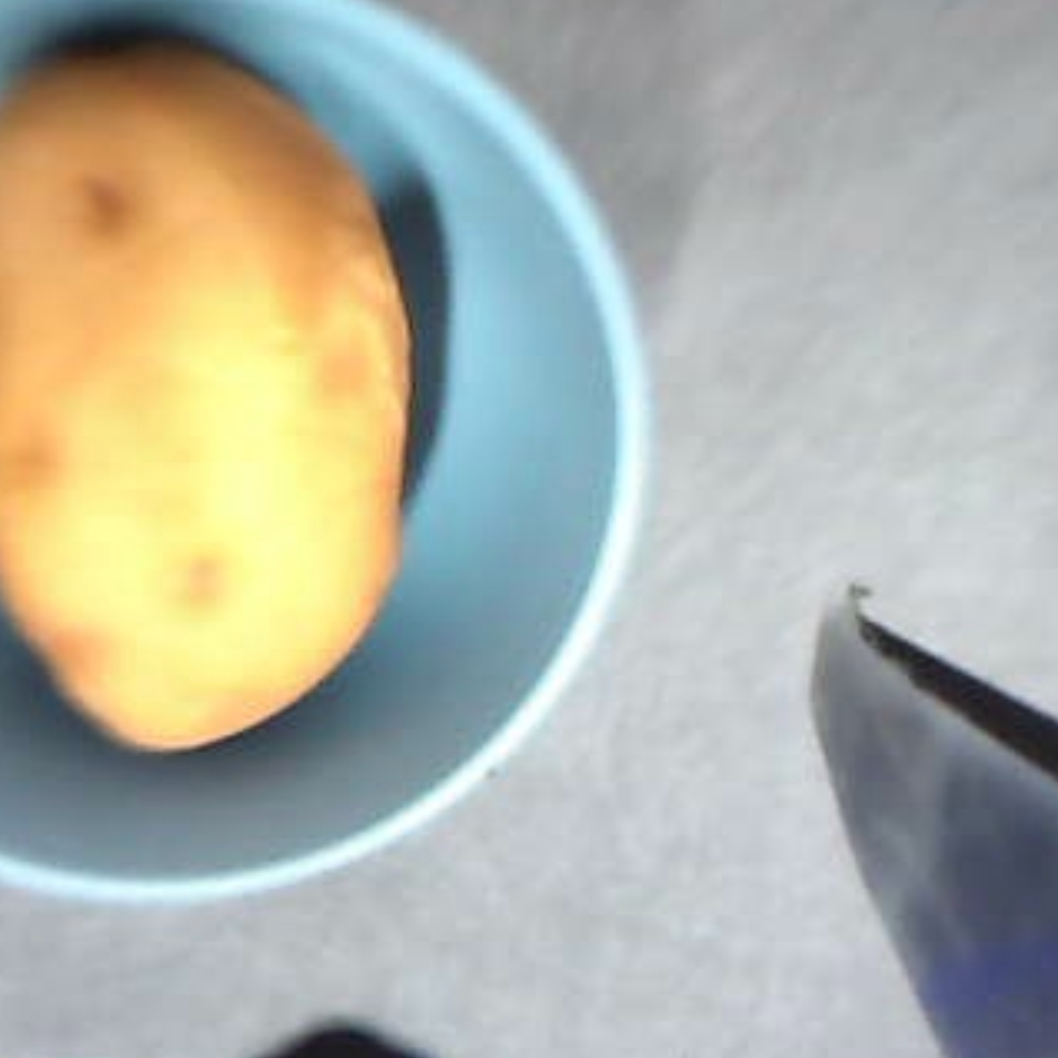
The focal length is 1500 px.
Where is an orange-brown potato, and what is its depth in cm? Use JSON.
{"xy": [177, 394], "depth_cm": 18.0}
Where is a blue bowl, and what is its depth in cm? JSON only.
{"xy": [530, 553], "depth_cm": 20.8}
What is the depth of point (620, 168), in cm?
23.8
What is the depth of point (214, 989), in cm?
26.8
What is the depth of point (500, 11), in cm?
23.0
